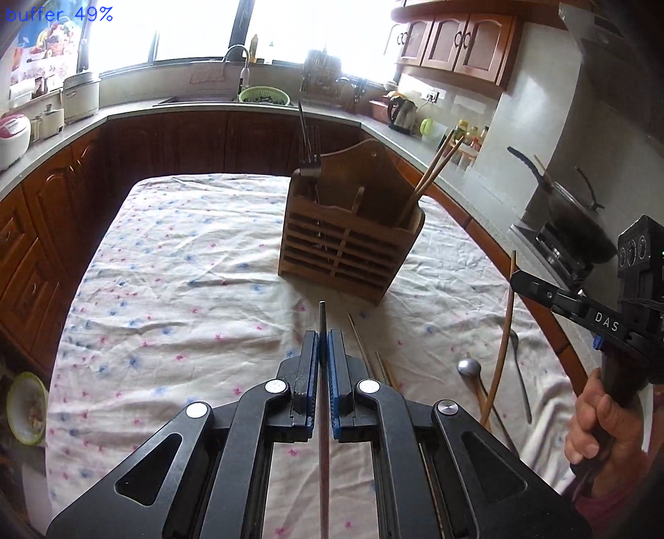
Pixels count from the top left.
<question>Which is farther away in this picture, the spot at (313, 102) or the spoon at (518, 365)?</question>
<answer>spot at (313, 102)</answer>
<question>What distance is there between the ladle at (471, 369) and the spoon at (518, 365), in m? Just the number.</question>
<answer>0.127</answer>
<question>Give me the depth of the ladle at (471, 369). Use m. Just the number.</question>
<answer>0.271</answer>
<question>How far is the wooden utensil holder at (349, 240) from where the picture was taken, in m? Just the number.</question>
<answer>0.279</answer>
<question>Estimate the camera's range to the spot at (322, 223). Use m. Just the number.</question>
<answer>0.275</answer>
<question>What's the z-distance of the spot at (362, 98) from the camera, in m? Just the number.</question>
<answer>1.499</answer>
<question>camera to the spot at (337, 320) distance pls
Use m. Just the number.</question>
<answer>0.299</answer>
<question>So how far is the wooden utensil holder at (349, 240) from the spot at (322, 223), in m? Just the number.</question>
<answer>0.034</answer>
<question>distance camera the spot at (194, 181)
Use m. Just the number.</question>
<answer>0.463</answer>
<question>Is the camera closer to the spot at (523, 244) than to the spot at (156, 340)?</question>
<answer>No</answer>
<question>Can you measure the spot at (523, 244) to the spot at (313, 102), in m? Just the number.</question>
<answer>1.485</answer>
